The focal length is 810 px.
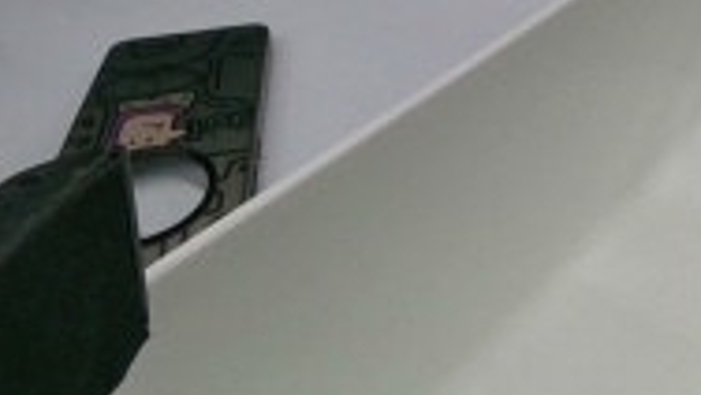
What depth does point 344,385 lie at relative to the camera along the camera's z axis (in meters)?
0.195

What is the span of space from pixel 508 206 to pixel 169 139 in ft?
0.532

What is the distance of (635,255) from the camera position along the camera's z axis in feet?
0.828

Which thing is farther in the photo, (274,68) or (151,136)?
(274,68)

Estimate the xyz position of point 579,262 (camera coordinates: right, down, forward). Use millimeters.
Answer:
(73, 21, 253)

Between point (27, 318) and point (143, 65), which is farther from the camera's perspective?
point (143, 65)

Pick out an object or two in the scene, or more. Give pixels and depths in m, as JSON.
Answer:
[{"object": "bin", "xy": [643, 232], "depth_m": 0.259}, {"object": "phone case", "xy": [169, 136], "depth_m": 0.333}]

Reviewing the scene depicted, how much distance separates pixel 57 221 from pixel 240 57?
0.307 metres

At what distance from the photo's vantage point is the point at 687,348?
0.222 meters

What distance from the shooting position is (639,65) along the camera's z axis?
0.244 meters

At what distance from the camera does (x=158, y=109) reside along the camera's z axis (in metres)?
0.350

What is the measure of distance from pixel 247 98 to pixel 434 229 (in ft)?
0.557

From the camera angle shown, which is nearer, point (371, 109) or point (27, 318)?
point (27, 318)

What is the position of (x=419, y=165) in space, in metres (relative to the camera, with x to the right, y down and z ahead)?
(0.016, -0.007, 0.184)

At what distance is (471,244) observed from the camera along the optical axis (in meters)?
0.211

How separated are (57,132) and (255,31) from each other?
0.099 meters

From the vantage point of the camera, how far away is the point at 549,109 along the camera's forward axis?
0.707ft

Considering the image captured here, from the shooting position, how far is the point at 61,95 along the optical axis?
0.398m
